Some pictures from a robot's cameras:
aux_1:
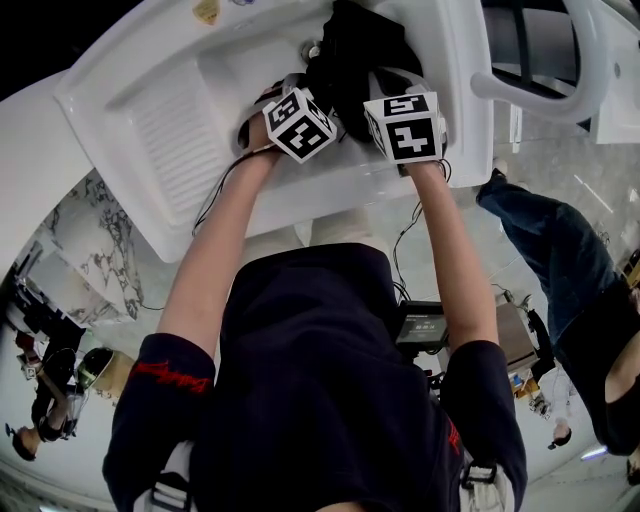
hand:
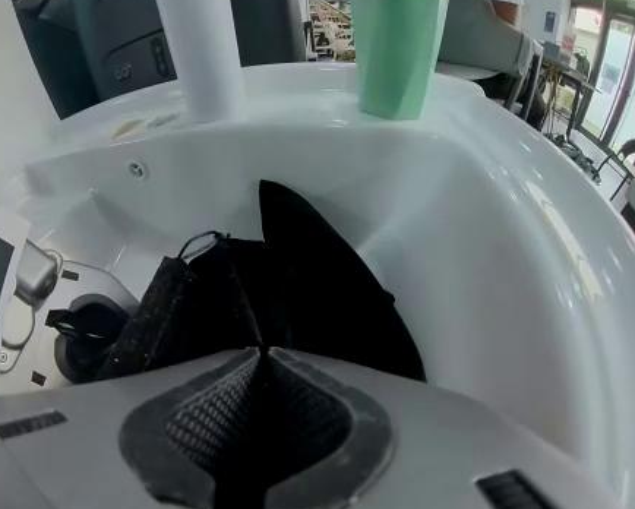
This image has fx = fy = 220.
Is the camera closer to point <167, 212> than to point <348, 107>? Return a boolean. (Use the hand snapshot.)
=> False
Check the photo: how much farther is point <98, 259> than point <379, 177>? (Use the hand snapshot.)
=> Point <98, 259> sits 27 millimeters further back.
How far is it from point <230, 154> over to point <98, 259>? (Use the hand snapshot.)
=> Just about 224 millimeters.
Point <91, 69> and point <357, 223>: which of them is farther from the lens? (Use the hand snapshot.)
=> It's point <91, 69>.
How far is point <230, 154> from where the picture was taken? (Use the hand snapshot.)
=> Roughly 158 millimeters from the viewpoint.
